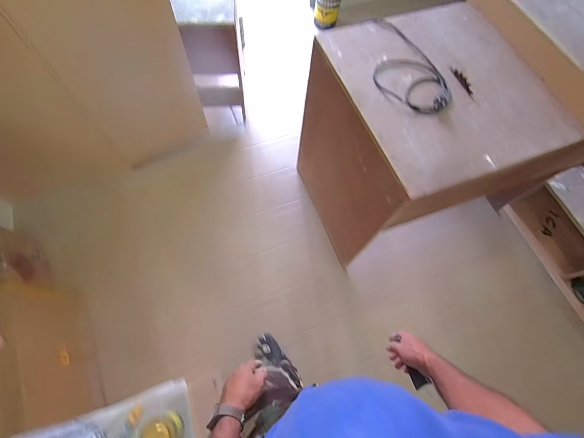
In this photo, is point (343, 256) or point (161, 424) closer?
point (161, 424)

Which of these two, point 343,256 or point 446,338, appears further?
point 446,338

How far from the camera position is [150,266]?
52.83 inches

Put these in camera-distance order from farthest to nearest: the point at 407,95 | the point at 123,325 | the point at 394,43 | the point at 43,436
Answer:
the point at 123,325 > the point at 394,43 > the point at 407,95 > the point at 43,436

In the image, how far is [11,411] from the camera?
80.0 centimetres

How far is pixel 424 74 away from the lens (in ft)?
2.805

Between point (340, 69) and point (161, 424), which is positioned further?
point (340, 69)

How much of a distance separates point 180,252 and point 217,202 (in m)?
0.287

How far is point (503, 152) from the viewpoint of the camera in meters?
0.784

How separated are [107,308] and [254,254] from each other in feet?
2.120

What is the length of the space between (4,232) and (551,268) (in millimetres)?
2521

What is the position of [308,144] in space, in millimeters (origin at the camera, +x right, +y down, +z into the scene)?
(70, -323, 1285)

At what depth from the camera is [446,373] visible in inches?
19.87

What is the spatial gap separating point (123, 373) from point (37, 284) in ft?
1.707

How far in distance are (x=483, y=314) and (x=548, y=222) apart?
61.0 centimetres

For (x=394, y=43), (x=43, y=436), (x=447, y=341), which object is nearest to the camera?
(x=43, y=436)

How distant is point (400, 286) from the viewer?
6.797ft

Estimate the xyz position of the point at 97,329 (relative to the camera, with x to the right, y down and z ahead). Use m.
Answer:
(-0.792, 0.450, 1.211)

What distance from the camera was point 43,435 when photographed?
0.558 metres

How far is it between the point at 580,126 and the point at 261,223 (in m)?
1.171

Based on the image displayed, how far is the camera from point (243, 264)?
1.385m

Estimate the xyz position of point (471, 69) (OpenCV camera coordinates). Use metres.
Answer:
(0.516, -0.431, 0.853)

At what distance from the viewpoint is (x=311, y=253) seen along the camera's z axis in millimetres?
1410
